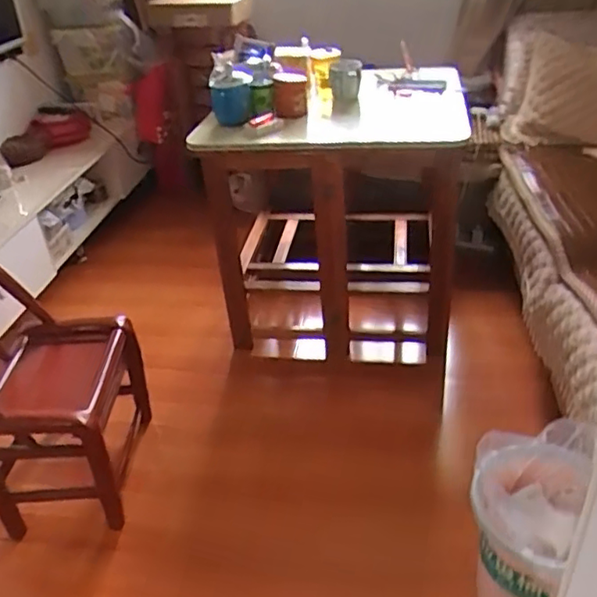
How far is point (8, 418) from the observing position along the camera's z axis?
1112 millimetres

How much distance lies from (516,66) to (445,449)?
1609mm

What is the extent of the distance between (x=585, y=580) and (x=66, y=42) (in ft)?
7.675

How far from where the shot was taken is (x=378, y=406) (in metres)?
1.596

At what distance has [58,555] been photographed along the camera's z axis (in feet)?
4.029

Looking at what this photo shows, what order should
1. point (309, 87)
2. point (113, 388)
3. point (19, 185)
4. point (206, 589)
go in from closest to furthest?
point (206, 589), point (113, 388), point (309, 87), point (19, 185)

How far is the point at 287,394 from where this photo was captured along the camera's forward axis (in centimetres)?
164.5

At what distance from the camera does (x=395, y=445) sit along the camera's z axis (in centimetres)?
151.1

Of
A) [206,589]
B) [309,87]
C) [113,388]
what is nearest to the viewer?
[206,589]

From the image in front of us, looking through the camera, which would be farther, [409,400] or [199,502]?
[409,400]

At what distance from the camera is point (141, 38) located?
2.098m

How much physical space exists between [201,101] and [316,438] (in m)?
1.231

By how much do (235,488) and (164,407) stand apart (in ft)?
1.092

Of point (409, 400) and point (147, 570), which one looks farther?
point (409, 400)

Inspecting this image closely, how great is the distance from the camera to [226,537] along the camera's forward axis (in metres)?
1.291

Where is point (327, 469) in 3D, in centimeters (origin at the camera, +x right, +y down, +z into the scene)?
(7.2, 42.9, 150.0)

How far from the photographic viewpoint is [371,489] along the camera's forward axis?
1.435m

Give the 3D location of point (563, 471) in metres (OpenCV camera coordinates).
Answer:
(0.455, 0.298, 1.028)

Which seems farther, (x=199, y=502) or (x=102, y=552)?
(x=199, y=502)

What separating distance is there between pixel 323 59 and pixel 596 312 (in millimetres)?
923

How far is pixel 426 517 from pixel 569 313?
55.3 cm

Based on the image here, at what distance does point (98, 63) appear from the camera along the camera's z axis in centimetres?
225.5

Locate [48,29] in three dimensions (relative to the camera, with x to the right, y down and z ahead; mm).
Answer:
(-905, -976, 2166)
